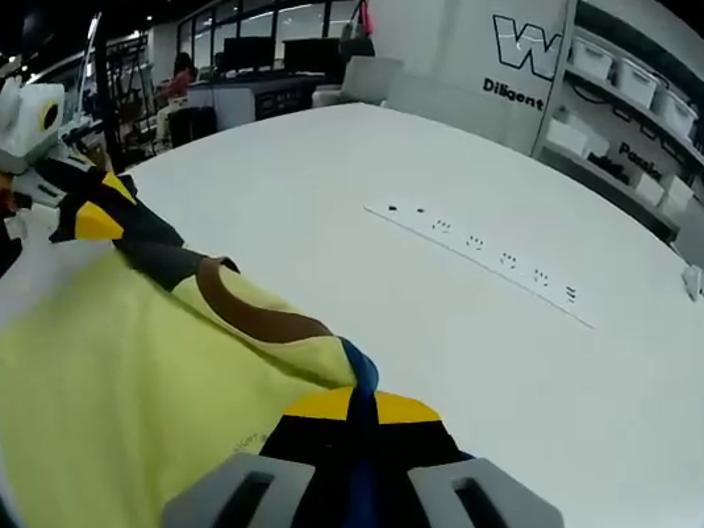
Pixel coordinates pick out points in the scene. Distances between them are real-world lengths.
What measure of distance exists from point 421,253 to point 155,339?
24.2 cm

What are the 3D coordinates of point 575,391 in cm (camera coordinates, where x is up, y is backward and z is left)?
(-10.3, -15.1, -17.9)

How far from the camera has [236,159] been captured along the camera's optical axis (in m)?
0.41

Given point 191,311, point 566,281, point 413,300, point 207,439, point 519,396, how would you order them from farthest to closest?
point 566,281 > point 413,300 > point 191,311 > point 519,396 > point 207,439

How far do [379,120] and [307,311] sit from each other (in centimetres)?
65.5

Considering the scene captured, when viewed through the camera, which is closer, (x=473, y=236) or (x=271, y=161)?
(x=473, y=236)

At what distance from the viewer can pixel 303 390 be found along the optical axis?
0.462 ft

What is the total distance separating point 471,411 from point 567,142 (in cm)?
188.1

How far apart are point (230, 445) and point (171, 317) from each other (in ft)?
0.34

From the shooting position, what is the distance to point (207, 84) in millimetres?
1760

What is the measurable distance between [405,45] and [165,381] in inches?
98.89

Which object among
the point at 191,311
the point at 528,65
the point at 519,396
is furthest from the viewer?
the point at 528,65

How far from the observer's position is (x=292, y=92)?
1807mm

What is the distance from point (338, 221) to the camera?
0.953 ft

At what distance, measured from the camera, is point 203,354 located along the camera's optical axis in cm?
15.6

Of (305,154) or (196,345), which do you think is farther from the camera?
(305,154)

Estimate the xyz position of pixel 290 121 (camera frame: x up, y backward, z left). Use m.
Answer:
(0.351, -0.610, 0.154)

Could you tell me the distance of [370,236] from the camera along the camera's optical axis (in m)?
0.28

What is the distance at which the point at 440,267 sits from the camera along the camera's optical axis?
0.814 feet

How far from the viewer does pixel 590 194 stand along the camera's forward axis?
0.53 meters

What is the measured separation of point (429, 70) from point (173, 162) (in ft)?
7.07

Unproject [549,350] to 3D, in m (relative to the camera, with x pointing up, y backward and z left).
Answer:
(-0.073, -0.182, -0.165)

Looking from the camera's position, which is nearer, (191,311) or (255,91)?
(191,311)
